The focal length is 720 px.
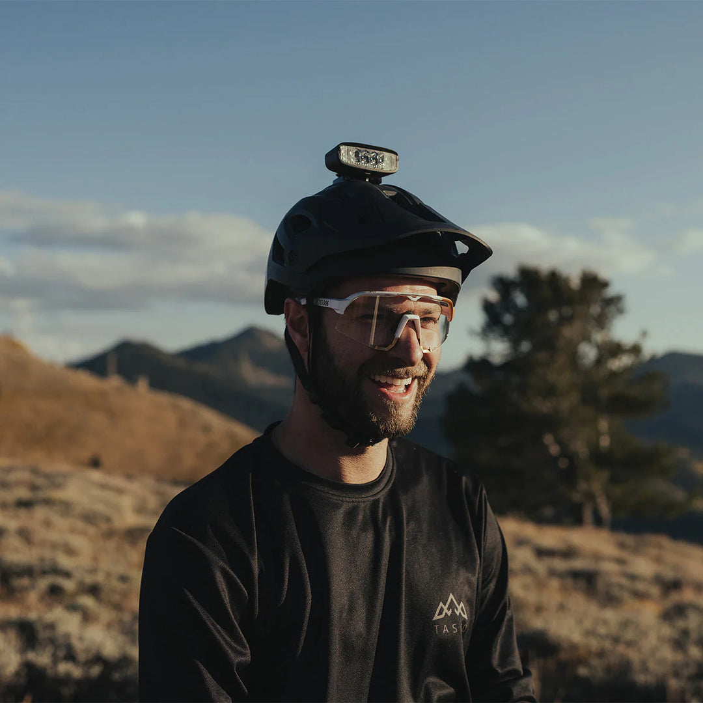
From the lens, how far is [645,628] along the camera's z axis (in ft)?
29.9

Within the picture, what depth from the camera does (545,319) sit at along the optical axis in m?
27.8

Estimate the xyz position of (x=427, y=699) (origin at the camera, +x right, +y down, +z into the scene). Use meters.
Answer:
(0.28, 1.27, 2.63)

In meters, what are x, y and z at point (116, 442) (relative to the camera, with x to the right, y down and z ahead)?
(-13.65, 5.30, 41.88)

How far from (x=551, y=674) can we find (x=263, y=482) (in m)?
6.07

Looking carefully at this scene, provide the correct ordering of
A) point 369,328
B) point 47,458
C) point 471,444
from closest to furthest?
point 369,328 → point 471,444 → point 47,458

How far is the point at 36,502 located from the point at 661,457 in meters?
23.2

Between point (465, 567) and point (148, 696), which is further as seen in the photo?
point (465, 567)

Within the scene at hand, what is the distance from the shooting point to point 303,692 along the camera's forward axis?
94.3 inches

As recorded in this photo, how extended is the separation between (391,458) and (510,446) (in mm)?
25508

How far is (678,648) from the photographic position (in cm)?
855

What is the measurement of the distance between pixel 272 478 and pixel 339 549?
1.14 feet

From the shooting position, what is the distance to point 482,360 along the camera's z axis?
28.4 metres

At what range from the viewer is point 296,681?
7.89 ft

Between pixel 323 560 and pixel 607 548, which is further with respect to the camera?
pixel 607 548

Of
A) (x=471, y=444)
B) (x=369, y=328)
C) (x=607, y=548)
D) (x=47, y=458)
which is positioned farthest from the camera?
(x=47, y=458)

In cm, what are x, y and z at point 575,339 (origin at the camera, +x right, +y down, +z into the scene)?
(872, -47, 2817)

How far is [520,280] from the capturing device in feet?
96.2

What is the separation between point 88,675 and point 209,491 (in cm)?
445

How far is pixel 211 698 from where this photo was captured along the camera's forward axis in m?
2.22

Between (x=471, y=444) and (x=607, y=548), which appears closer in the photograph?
(x=607, y=548)

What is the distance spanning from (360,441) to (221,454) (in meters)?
43.0

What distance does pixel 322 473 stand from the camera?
271 centimetres
